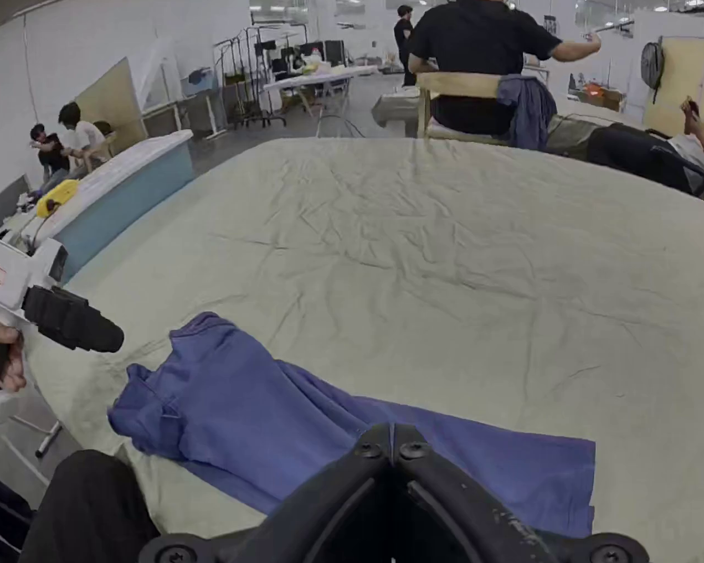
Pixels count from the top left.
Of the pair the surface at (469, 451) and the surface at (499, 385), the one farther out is the surface at (499, 385).
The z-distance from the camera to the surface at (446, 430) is 10.4 in.
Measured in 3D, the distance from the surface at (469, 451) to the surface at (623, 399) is 7.7 in.
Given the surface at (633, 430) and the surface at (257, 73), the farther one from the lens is the surface at (257, 73).
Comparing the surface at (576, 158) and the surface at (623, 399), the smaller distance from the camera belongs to the surface at (623, 399).
